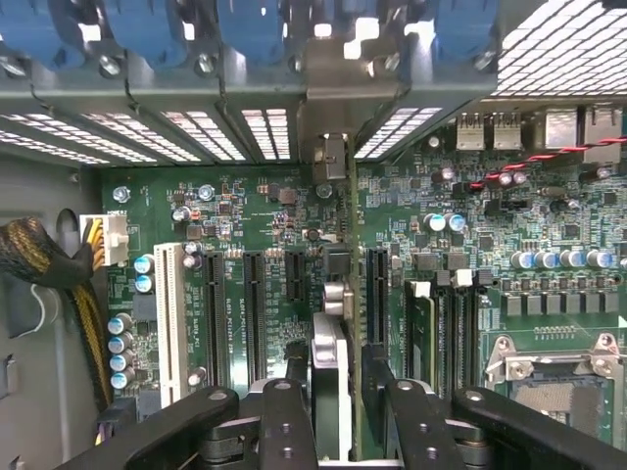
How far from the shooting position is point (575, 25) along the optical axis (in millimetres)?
101

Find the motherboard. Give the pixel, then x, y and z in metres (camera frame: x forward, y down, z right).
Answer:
(255, 211), at (0.193, -0.014, -0.029)

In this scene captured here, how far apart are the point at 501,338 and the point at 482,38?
168 mm

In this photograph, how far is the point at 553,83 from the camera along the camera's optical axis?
0.472ft

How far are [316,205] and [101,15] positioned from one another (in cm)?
12.7

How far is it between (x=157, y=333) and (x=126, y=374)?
2.4cm

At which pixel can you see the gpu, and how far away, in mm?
(333,362), 133 mm

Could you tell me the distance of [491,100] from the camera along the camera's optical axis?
0.159 meters

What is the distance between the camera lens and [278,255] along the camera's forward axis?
0.195 metres

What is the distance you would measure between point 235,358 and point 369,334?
6.9 cm

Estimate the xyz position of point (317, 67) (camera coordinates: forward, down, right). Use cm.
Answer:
(8.4, -3.8, 0.1)

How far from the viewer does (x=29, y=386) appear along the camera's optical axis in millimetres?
147

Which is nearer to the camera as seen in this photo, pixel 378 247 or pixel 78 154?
pixel 78 154

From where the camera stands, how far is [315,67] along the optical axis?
0.276 ft

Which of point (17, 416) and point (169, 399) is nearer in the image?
point (17, 416)

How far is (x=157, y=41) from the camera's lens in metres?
0.073

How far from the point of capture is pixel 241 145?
0.476 feet

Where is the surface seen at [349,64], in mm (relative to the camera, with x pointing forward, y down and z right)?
(84, -38, 8)

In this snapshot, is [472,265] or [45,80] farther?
[472,265]
